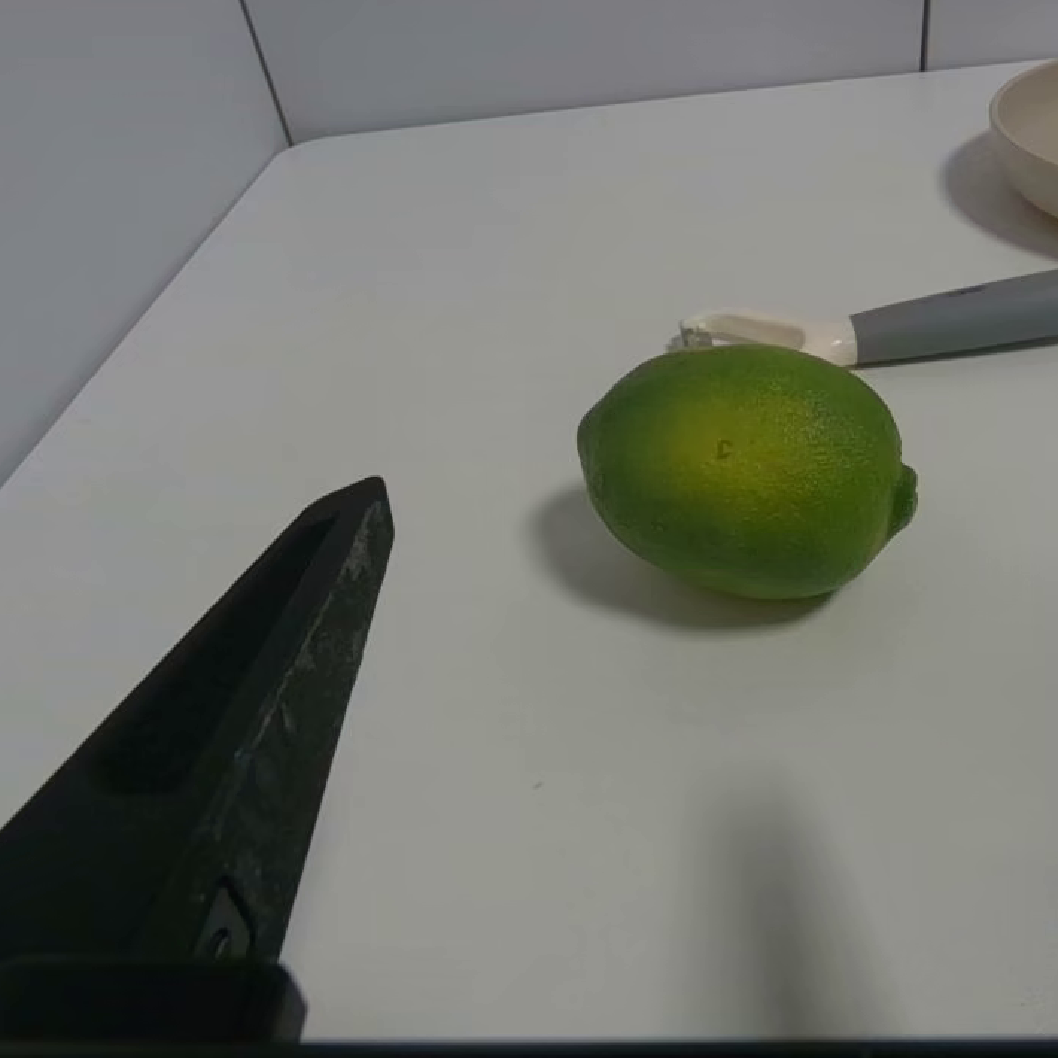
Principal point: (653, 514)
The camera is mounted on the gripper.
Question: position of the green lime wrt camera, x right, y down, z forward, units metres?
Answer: (0.019, -0.016, 0.217)

